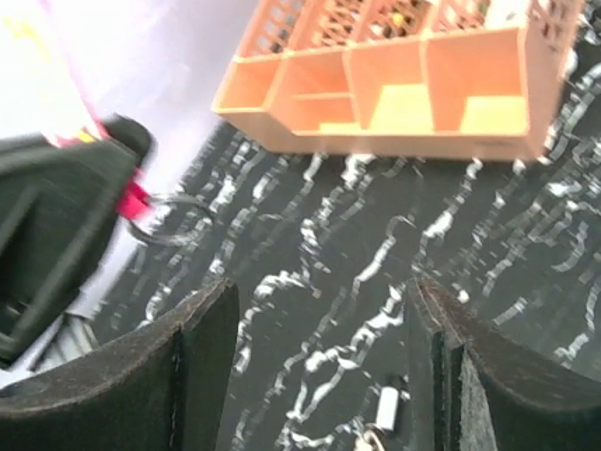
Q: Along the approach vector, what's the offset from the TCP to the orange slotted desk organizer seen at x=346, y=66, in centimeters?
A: Something like 33.8 centimeters.
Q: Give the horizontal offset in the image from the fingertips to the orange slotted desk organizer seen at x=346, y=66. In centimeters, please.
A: Just about 1.1 centimeters right.
